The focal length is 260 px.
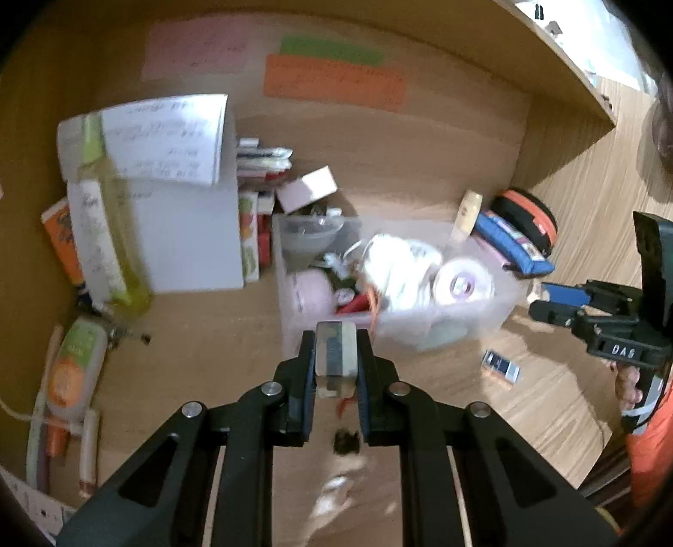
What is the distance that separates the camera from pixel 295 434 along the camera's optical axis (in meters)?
0.064

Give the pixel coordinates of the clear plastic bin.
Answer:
[500, 320]

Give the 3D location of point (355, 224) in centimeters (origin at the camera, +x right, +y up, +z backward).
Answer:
(2.3, 6.0, -31.8)

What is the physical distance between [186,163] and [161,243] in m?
0.116

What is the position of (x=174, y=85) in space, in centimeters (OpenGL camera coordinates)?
(-21.1, 24.5, -22.8)

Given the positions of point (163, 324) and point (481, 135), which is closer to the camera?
point (163, 324)

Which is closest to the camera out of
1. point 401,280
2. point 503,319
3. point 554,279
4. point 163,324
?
point 401,280

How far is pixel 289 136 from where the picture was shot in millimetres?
328

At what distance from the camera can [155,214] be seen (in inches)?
8.65

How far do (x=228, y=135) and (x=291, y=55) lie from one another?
186 mm

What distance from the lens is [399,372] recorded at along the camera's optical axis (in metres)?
0.234

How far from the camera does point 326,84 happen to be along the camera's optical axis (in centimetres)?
29.5

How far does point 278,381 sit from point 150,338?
215 mm

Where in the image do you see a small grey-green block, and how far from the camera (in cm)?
(336, 352), 10.1 cm

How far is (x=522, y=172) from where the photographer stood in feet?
1.436

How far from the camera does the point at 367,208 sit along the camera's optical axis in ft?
1.424

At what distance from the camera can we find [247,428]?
0.058 meters

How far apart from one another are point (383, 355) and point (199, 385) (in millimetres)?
170

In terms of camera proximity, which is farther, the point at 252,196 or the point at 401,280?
the point at 252,196
